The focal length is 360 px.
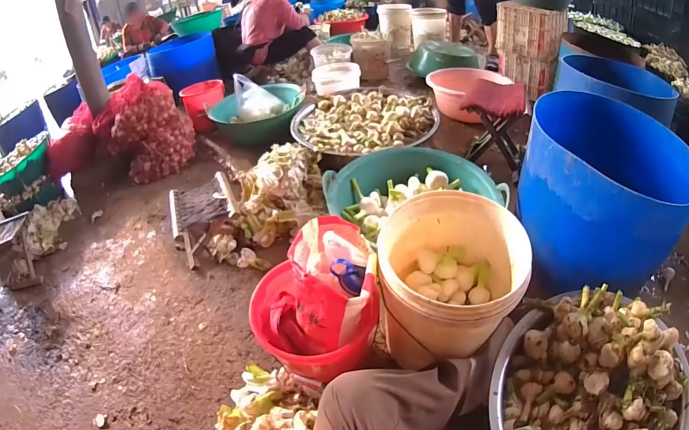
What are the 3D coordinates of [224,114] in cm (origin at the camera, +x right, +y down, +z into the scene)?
(-68.5, -57.6, 192.6)

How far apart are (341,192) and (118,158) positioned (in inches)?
52.00

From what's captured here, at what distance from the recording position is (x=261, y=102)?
1803 millimetres

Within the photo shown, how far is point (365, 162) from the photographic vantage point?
128.0 centimetres

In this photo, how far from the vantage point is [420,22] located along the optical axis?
100.33 inches

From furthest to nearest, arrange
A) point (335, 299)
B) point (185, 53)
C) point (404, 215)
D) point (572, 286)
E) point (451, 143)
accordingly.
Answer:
point (185, 53) → point (451, 143) → point (572, 286) → point (404, 215) → point (335, 299)

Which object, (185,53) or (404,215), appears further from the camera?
(185,53)

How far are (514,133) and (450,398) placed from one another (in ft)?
5.17

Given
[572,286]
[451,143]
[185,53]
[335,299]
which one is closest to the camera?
[335,299]

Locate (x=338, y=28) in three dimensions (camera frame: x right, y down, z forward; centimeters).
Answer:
(-4.8, -175.2, 306.0)

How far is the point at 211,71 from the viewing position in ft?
8.58

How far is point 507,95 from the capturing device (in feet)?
4.14

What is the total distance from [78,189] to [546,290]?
2375 millimetres

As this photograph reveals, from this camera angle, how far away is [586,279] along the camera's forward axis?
2.681 ft

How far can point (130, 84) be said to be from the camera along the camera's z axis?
56.83 inches

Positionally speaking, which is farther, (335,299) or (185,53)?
(185,53)

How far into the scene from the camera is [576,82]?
109.3cm

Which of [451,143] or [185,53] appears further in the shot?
[185,53]

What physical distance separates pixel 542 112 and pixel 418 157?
0.50 meters

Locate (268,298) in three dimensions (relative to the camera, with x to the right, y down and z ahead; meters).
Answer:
(-0.168, 0.186, 0.771)

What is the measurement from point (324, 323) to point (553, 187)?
2.182 feet

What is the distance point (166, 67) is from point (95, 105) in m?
0.96

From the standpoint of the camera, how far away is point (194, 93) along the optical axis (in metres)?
2.02
